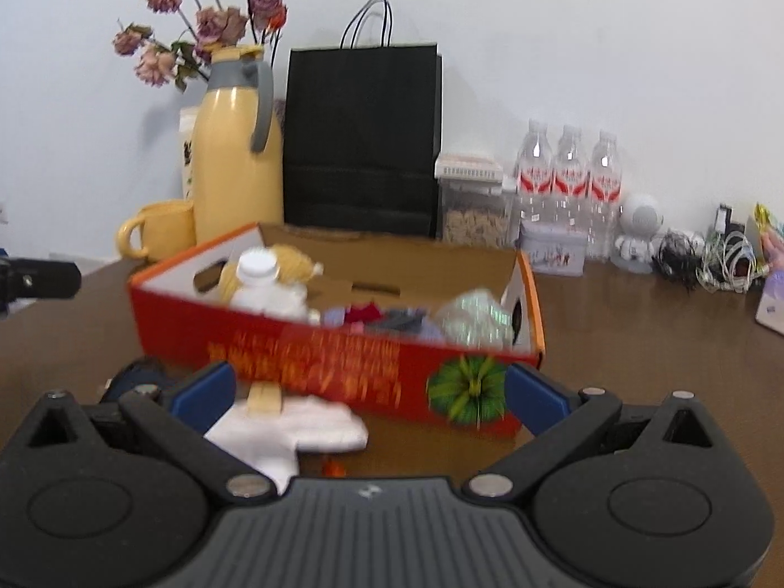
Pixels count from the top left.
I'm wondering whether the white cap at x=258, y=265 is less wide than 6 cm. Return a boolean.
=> True
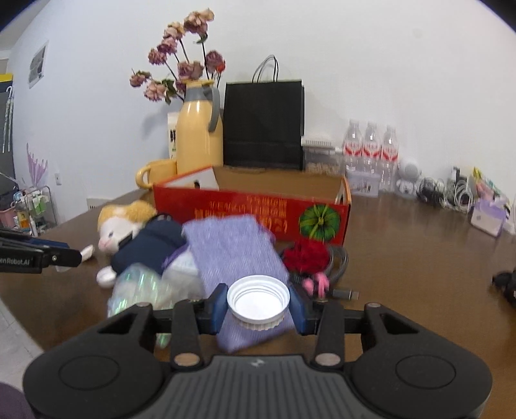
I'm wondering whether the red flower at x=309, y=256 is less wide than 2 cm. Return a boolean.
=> False
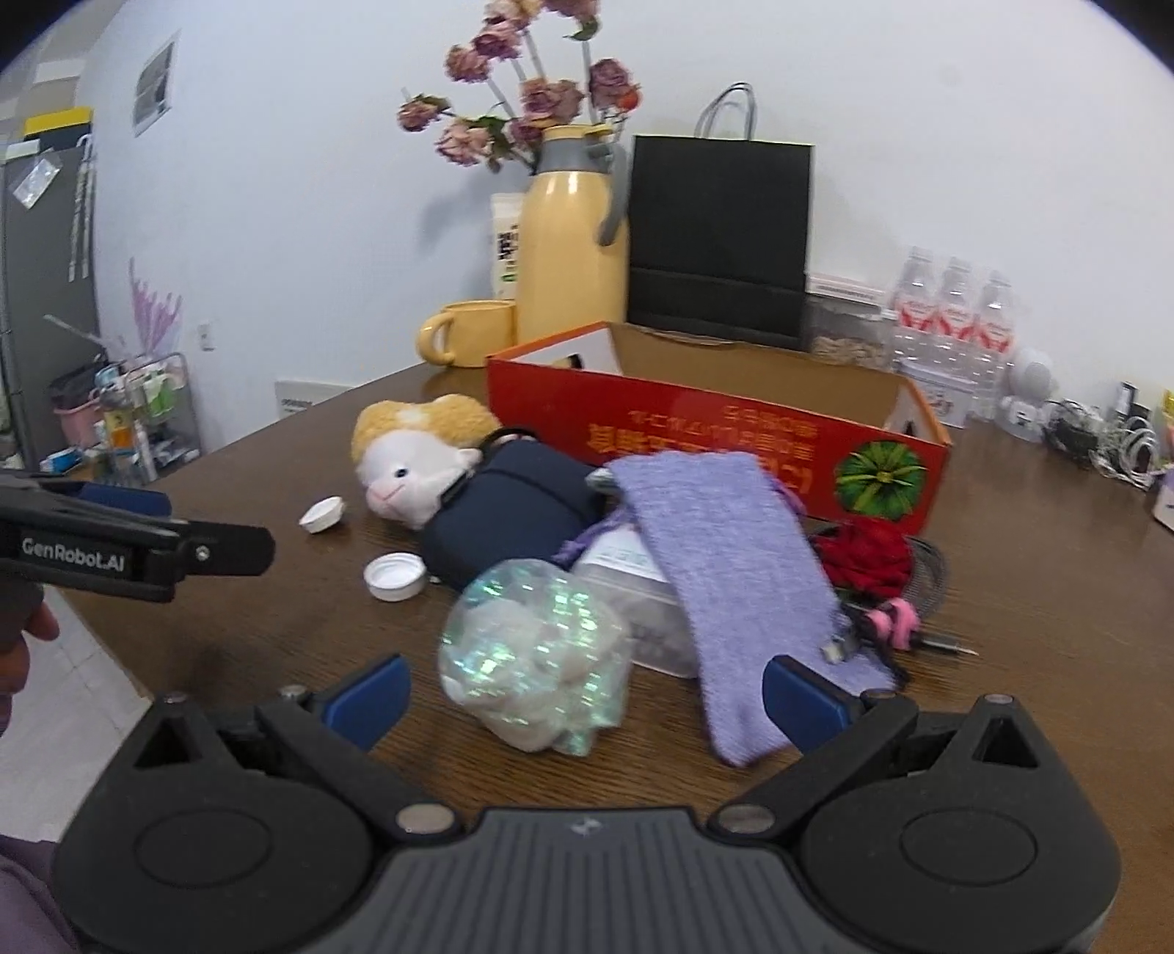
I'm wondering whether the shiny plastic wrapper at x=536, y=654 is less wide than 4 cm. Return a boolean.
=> False
